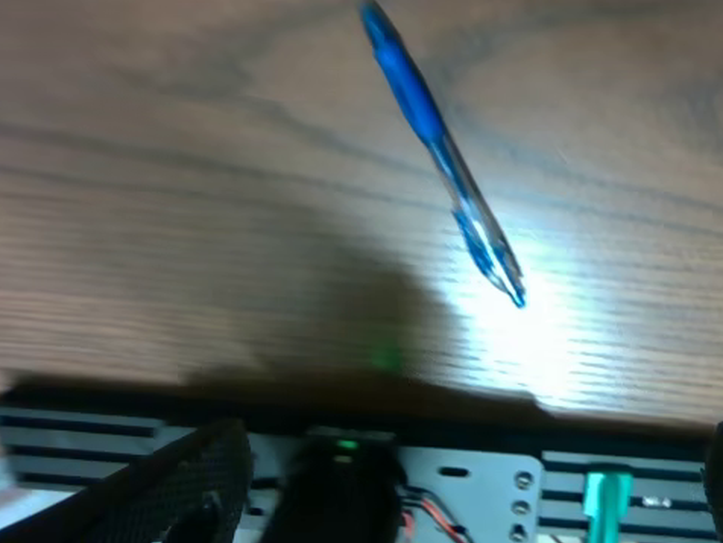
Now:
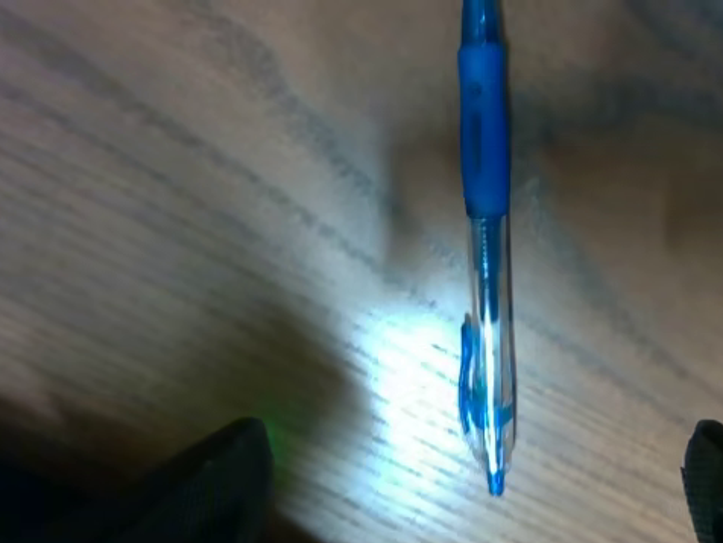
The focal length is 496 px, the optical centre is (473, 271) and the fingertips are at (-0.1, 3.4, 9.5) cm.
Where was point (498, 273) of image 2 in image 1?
[456, 170]
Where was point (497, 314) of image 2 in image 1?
[467, 194]
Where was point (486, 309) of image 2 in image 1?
[459, 194]
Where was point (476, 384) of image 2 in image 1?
[476, 242]
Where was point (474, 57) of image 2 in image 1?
[384, 54]
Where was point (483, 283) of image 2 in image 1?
[450, 180]
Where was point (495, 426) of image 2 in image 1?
[499, 263]
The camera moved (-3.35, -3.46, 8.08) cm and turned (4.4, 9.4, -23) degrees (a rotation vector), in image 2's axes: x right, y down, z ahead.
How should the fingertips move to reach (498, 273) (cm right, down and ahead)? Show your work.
Match in image 1: (456, 170)
Lens distortion: small
Corrected for the turn = (456, 170) rotated by (-4.4, -9.4, 23) degrees = (410, 192)
Parallax in x = 410 - 498 = -88 px
Pixels from centre = 410 - 473 = -63 px
Depth = (focal length * move right - pixels from centre * move ahead) / parallax = (496 * (-3.35) - (-63) * 8.08) / (-88) = (-1661.6 - (-509.04)) / (-88) = -1152.56 / (-88) = 13.1 cm
Right of the camera = (x - centre x) * depth / focal length = (498 - 473) * 13.1 / 496 = 0.7 cm
Down from the camera = (y - centre y) * depth / focal length = (273 - 271) * 13.1 / 496 = 0.1 cm
Offset = (right, down, depth) - fingertips = (0.7, 0.1, 13.1) - (-0.1, 3.4, 9.5) = (0.8, -3.3, 3.6) cm
Between the fingers? no
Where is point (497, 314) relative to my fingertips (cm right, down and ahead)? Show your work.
Match in image 1: (467, 194)
Lens distortion: small
Corrected for the turn = (467, 194) rotated by (-4.4, -9.4, 23) degrees = (411, 219)
Parallax in y = 219 - 314 = -95 px
Pixels from centre = 219 - 271 = -52 px
Depth = (focal length * move down - pixels from centre * move ahead) / parallax = (496 * (-3.46) - (-52) * 8.08) / (-95) = (-1716.16 - (-420.16)) / (-95) = -1296 / (-95) = 13.6 cm
Right of the camera = (x - centre x) * depth / focal length = (497 - 473) * 13.6 / 496 = 0.7 cm
Down from the camera = (y - centre y) * depth / focal length = (314 - 271) * 13.6 / 496 = 1.2 cm
Offset = (right, down, depth) - fingertips = (0.7, 1.2, 13.6) - (-0.1, 3.4, 9.5) = (0.8, -2.2, 4.1) cm
Between the fingers? no
